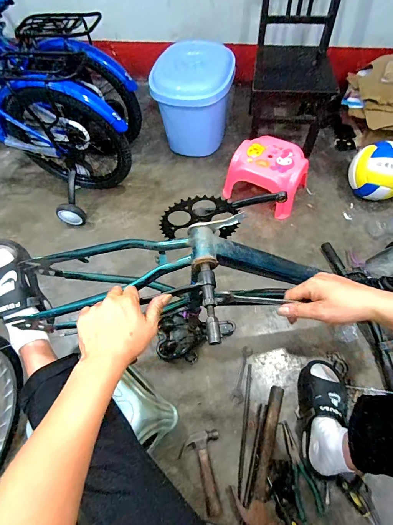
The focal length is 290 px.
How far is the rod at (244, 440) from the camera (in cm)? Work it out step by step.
Edge pixels: (250, 363), (238, 497)
Physical size across the line of sight: about 36.3 cm
Size in the image = sqrt((250 - 238)^2 + (497 - 363)^2) = 135 px
Depth = focal length * physical size / size in the image = 290 * 36.3 / 135 = 78.0 cm
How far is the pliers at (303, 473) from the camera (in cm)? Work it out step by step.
Edge pixels: (285, 421), (303, 524)
Physical size across the line of sight: about 26.7 cm
Size in the image = sqrt((303 - 285)^2 + (524 - 421)^2) = 105 px
Depth = focal length * physical size / size in the image = 290 * 26.7 / 105 = 73.7 cm
